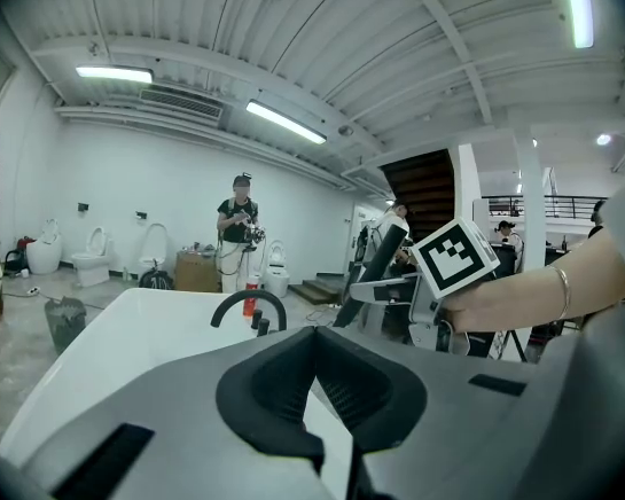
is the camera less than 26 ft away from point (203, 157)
Yes.
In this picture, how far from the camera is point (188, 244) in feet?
10.9 ft.
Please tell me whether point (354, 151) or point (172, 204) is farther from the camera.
Point (354, 151).
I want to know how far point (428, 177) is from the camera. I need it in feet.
11.8 ft.
